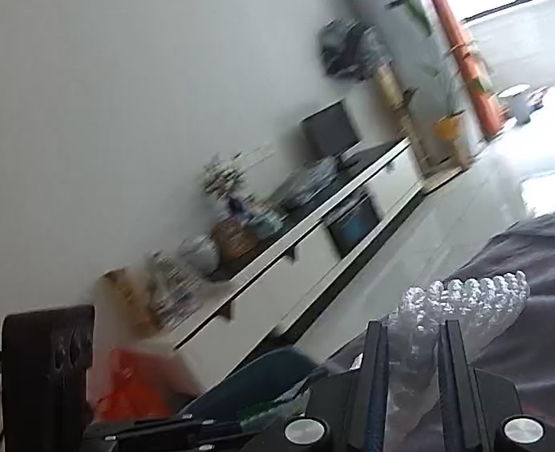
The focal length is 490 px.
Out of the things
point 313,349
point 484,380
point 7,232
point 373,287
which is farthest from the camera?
point 373,287

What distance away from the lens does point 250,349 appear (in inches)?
77.53

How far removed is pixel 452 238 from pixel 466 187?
0.741 meters

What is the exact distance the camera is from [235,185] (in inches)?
95.29

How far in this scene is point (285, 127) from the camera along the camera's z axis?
111.20 inches

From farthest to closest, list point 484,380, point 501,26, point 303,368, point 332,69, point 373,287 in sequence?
1. point 501,26
2. point 332,69
3. point 373,287
4. point 303,368
5. point 484,380

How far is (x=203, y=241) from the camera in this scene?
217.4 centimetres

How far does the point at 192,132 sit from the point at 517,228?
2087mm

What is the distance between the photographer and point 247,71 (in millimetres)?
2708

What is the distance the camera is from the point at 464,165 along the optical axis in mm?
3253

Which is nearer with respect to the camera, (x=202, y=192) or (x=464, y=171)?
(x=202, y=192)

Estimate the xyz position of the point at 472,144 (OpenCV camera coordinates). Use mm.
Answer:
(1416, -600, 3380)

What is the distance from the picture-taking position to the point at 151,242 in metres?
2.147

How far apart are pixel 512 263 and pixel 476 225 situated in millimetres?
2102

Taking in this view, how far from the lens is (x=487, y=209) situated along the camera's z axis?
8.059 ft

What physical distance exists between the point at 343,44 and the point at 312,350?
209.5cm

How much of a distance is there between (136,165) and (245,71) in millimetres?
905

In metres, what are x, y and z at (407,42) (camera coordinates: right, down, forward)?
(0.881, -1.312, 3.249)

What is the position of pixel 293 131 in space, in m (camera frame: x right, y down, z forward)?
(0.082, -0.549, 2.860)

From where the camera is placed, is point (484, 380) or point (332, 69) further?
point (332, 69)

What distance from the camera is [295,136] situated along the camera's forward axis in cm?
287.4

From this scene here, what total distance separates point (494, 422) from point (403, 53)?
139.41 inches

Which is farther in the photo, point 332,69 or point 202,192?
point 332,69
